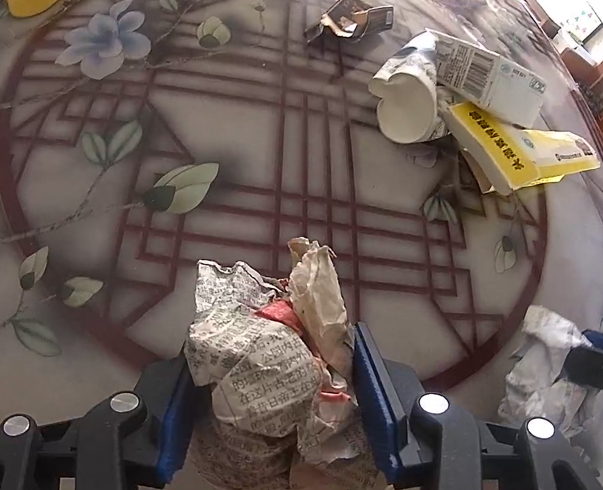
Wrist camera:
Which one is less deep in the scene, point x=262, y=327 or the yellow box near x=524, y=147?
[A] the yellow box near x=524, y=147
[B] point x=262, y=327
Answer:
[B] point x=262, y=327
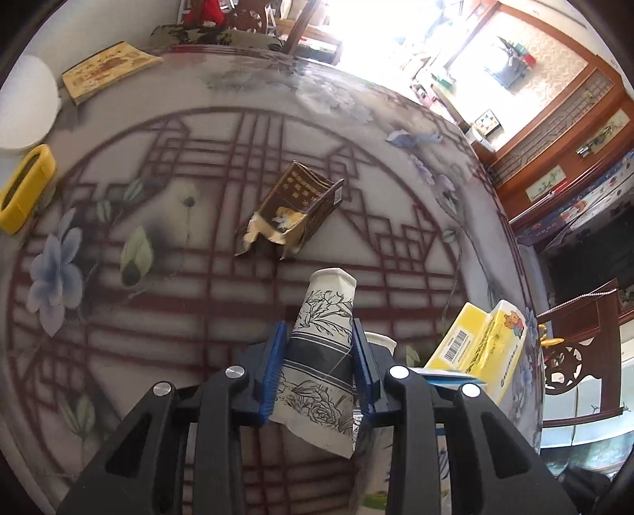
Which one is less deep in the scene, the crushed paper cup near x=321, y=357 or point x=191, y=224?
[A] point x=191, y=224
[B] the crushed paper cup near x=321, y=357
Answer:
[B] the crushed paper cup near x=321, y=357
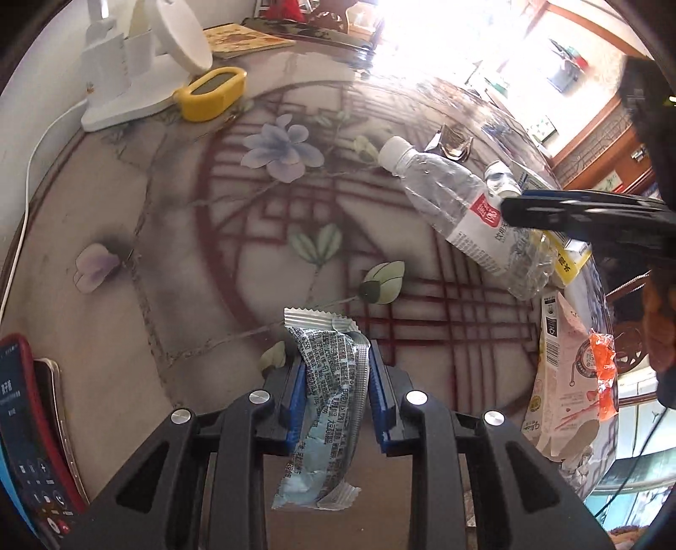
Which one is less deep in the scene, point x=256, y=395 or point x=306, y=67?
[A] point x=306, y=67
[B] point x=256, y=395
Answer:
[B] point x=256, y=395
